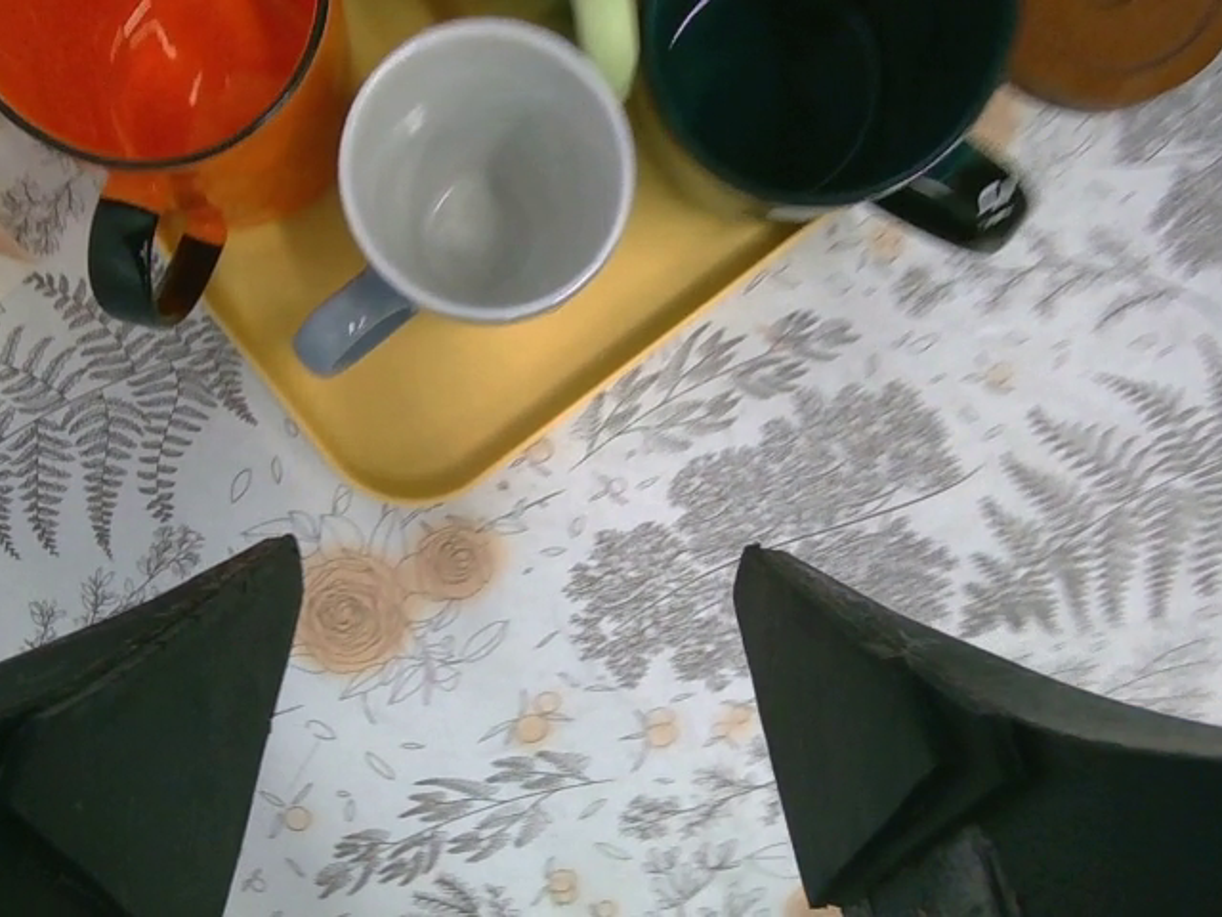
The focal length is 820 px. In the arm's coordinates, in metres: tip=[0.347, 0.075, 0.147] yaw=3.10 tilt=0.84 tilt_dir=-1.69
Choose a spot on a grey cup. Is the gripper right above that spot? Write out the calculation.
Grey cup: at (482, 172)
Spot straight below the gripper: (492, 505)
Error right in the image ≈ -0.004 m
Error up in the image ≈ 0.110 m
Image right, in the arm's axes = (cos(yaw), sin(yaw)) = (cos(3.10), sin(3.10)) = (-0.999, 0.042)
Image up, in the arm's axes = (-sin(yaw), cos(yaw)) = (-0.042, -0.999)
Move = error right * image right + error up * image up = -0.004 * (-0.999, 0.042) + 0.110 * (-0.042, -0.999) = (-0.001, -0.110) m
Goal = tip + move = (0.347, 0.075) + (-0.001, -0.110) = (0.346, -0.035) m
Length of the move = sqrt((-0.001)^2 + (-0.110)^2) = 0.110 m
Lined up (within 0.02 m)? 0.110 >= 0.02, so no
